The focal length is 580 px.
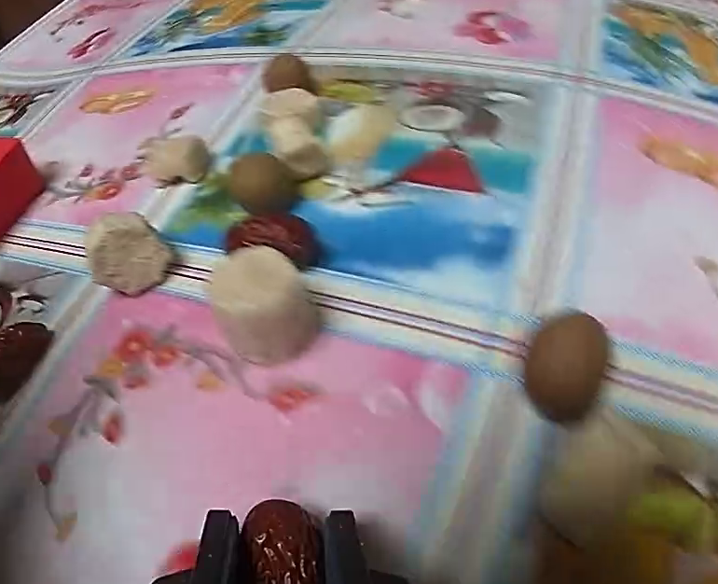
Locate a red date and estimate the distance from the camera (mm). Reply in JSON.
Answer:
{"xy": [281, 573], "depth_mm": 101}

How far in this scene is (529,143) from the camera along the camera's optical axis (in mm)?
207

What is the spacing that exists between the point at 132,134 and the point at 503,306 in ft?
0.641

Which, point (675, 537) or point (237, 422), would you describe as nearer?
point (675, 537)

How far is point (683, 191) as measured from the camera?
0.602ft

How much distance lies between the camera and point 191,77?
0.285 m

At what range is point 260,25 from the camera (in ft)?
1.051

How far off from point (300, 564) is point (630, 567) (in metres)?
0.075

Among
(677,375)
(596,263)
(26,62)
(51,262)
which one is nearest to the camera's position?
(677,375)

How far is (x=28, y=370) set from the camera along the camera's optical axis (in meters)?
0.166

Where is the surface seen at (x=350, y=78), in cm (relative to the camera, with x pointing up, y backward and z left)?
(9.9, -25.5, 0.2)

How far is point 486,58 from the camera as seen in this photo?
25.4 centimetres

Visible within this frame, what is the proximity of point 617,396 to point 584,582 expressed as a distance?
0.162ft

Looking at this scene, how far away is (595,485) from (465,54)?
0.717ft

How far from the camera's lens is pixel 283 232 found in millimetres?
171

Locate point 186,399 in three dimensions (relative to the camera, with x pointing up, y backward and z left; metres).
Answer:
(-0.030, -0.152, 0.048)

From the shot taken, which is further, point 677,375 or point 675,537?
point 677,375

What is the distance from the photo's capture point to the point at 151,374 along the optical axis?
0.160 meters
